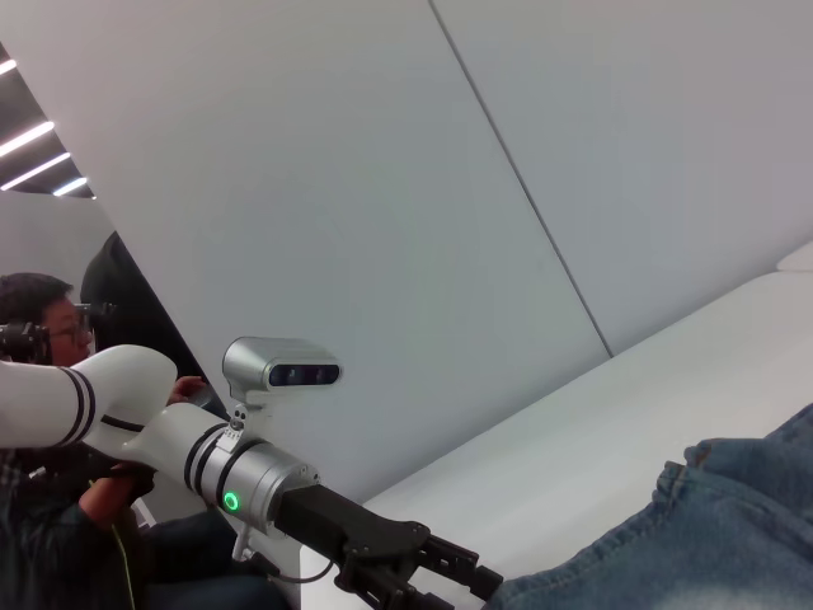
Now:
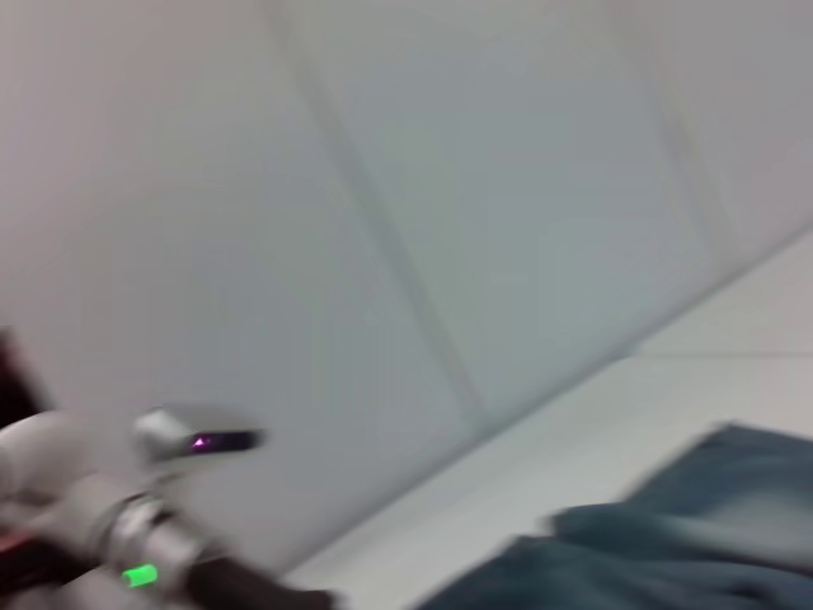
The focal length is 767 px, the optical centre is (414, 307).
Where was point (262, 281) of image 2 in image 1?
[347, 194]
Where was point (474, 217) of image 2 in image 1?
[576, 125]
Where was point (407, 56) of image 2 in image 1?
out of view
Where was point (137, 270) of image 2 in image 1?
[221, 181]
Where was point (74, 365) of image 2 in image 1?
[161, 278]
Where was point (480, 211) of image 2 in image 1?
[584, 118]
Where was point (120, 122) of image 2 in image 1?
[200, 23]
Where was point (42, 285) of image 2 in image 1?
[128, 196]
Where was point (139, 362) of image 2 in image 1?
[224, 277]
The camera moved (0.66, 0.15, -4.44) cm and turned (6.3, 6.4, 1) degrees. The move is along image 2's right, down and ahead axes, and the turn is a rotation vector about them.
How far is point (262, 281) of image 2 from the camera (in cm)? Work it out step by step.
Same point in image 1: (347, 194)
Lens distortion: small
Corrected for the turn = (347, 194) rotated by (-6.3, -6.4, -1) degrees = (259, 280)
Disparity in x = 259 - 262 = -3 px, too small to triangulate
Depth by eye ~ 83.4 cm
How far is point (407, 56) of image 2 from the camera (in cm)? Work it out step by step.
Same point in image 1: out of view, so can't triangulate
Depth by eye ~ 86.7 cm
